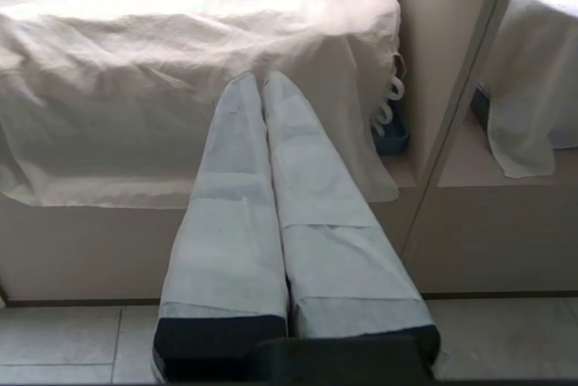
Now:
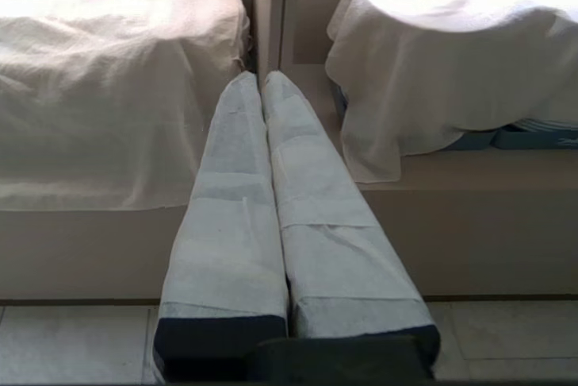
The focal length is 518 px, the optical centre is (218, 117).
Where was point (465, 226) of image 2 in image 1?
out of view
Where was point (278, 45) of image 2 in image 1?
[480, 39]
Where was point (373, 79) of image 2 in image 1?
[527, 74]
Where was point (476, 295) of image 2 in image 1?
out of view
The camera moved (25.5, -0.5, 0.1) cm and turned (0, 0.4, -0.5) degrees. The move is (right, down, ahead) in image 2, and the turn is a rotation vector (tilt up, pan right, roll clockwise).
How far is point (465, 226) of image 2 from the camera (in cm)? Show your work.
Same point in image 1: out of view, so can't triangulate
Depth ≈ 93.9 cm
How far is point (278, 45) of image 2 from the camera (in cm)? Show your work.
Same point in image 1: (480, 39)
Lens distortion: small
Without the rotation = (480, 39) rotated by (0, -0.4, 0.5) degrees = (476, 42)
Disparity in x = 476 - 278 = 198 px
Pixels from centre = 476 - 218 = 258 px
Depth = (focal length * move right - pixels from centre * move ahead) / disparity = (518 * 25.5 - 258 * 0.1) / 198 = (13209 - 25.8) / 198 = 13183.2 / 198 = 66.6 cm
